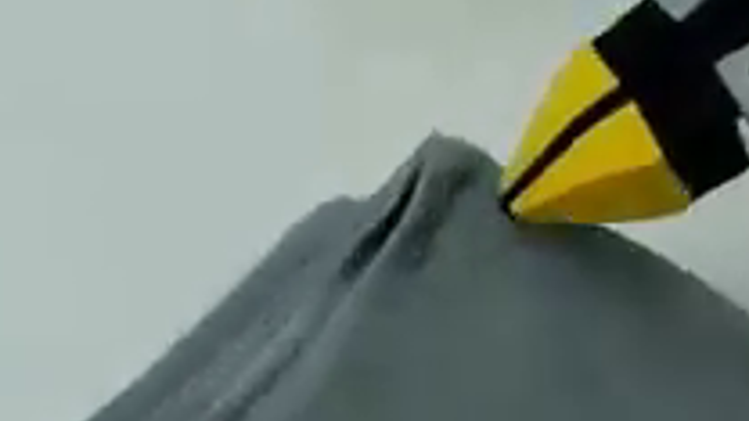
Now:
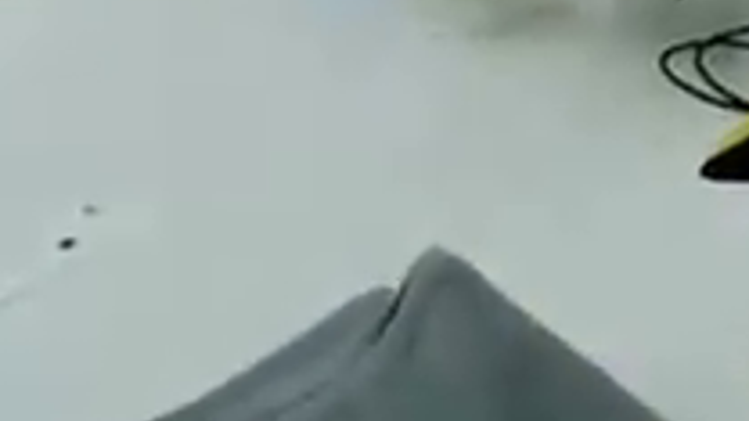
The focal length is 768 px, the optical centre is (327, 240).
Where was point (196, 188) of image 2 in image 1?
[37, 69]
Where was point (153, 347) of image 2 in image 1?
out of view
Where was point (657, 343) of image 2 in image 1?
hidden
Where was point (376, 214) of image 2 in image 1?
[246, 78]
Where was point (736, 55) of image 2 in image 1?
out of view
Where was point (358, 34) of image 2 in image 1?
out of view
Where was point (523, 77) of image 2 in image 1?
out of view
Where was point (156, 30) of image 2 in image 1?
out of view
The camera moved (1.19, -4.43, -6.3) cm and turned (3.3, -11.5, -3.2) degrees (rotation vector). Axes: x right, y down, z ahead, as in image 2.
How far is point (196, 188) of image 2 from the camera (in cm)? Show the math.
In image 1: (37, 69)
Lens distortion: too large to triangulate
Estimated depth ≈ 48.8 cm
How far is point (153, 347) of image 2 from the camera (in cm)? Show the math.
In image 1: out of view, so can't triangulate
Estimated depth ≈ 37.5 cm
